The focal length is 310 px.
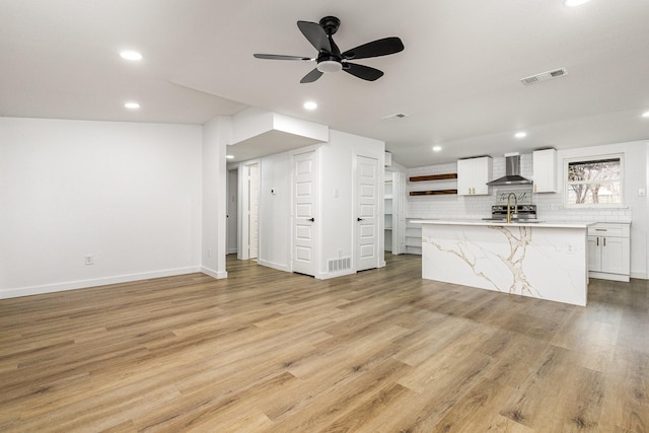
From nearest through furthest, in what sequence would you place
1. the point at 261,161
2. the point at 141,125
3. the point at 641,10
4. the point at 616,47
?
the point at 641,10 → the point at 616,47 → the point at 141,125 → the point at 261,161

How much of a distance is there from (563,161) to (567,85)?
11.7 ft

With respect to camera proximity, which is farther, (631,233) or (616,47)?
(631,233)

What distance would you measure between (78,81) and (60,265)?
273 centimetres

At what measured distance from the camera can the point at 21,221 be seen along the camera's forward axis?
14.1 ft

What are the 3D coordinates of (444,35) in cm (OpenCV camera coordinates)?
(95, -143, 247)

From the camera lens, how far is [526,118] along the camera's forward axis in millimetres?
4551

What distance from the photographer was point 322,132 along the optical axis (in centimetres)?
521

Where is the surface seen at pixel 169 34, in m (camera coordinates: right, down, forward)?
(-1.22, -1.44, 2.48)

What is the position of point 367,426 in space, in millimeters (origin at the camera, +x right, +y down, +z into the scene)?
(229, 1116, 1665)

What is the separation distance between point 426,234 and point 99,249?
5.21 meters

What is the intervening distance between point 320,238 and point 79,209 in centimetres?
369

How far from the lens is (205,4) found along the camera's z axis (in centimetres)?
211

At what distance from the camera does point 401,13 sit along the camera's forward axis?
2199mm

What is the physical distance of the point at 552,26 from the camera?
2.33 meters

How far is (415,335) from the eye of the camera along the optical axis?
2.88 metres

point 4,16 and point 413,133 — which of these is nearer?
point 4,16

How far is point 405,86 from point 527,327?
2.81m

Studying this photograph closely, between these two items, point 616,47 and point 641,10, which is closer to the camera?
point 641,10

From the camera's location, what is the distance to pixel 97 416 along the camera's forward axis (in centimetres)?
175

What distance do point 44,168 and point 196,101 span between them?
2.37 metres

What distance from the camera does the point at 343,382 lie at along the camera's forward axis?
2.09 m

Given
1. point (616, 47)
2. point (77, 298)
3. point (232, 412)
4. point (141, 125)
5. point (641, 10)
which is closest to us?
point (232, 412)
